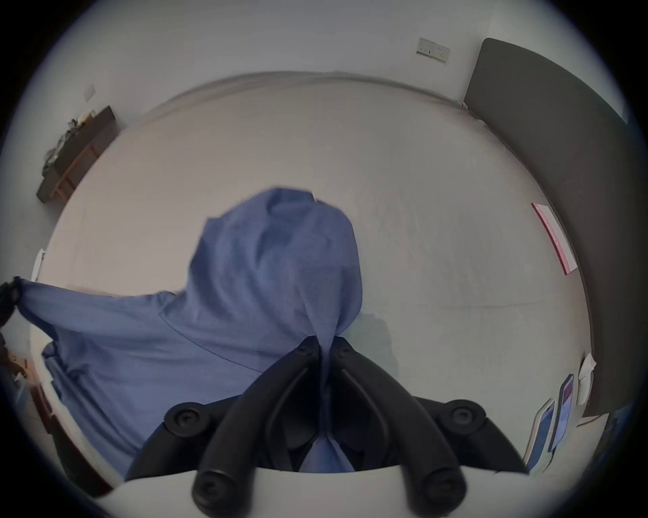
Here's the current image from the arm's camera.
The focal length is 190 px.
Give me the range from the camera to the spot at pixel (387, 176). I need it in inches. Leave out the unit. 10.9
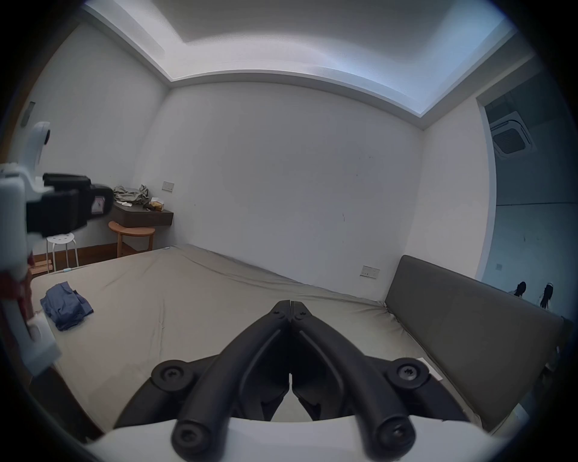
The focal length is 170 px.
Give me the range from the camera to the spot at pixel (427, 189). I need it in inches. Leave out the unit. 47.2
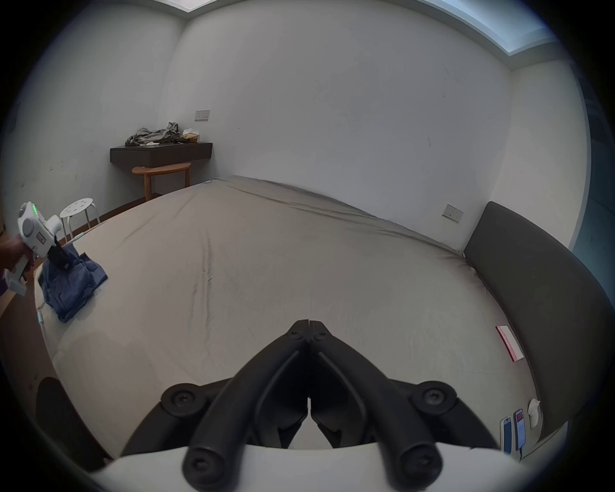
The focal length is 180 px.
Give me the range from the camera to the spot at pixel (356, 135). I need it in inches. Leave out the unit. 40.8
